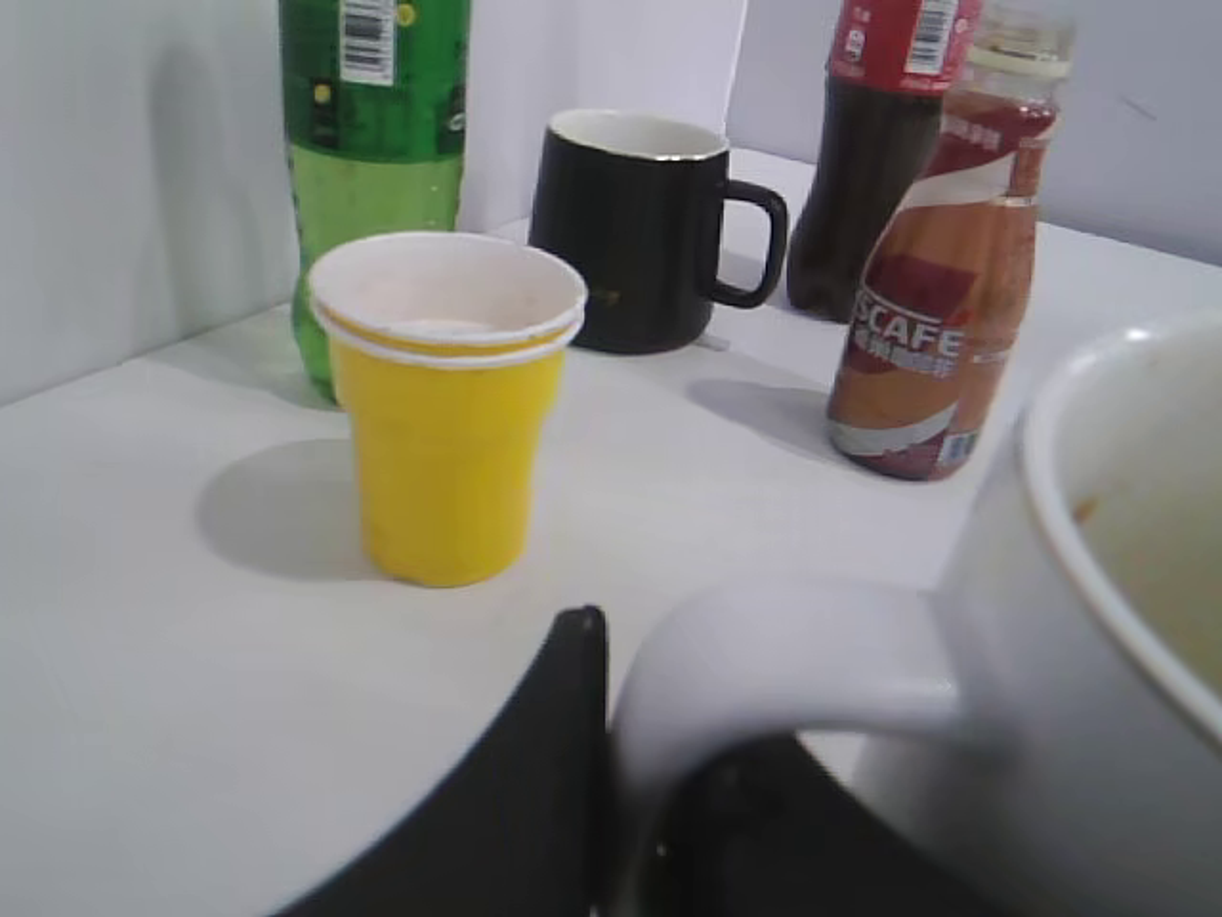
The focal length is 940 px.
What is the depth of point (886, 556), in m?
0.305
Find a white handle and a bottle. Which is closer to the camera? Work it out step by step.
White handle: at (749, 663), depth ~ 7.8 cm
Bottle: at (940, 306), depth ~ 30.4 cm
Comparison: 7.8 < 30.4
Answer: white handle
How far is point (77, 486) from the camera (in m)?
0.287
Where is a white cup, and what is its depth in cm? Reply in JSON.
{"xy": [1037, 707], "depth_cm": 7.3}
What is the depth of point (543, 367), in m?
0.237
